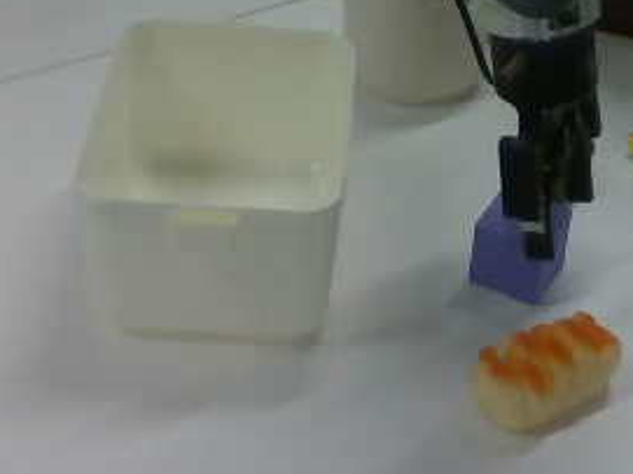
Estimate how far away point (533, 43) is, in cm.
101.3
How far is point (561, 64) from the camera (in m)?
0.977
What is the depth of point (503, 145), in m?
0.975
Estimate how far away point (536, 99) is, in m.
0.985
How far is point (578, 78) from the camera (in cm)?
98.5
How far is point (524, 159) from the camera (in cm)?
97.0
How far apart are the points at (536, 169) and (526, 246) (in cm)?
7.0
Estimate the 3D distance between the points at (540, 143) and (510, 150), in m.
0.030
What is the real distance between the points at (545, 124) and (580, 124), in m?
0.050
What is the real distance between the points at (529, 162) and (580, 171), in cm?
13.0
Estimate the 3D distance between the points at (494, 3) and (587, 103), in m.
0.156
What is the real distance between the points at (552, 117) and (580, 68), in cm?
4.3
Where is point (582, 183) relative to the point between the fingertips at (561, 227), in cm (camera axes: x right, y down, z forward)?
1.9, -3.1, 2.9
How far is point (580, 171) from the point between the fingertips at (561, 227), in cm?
5.0
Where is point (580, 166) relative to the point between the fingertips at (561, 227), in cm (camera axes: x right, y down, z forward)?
1.6, -4.4, 2.4
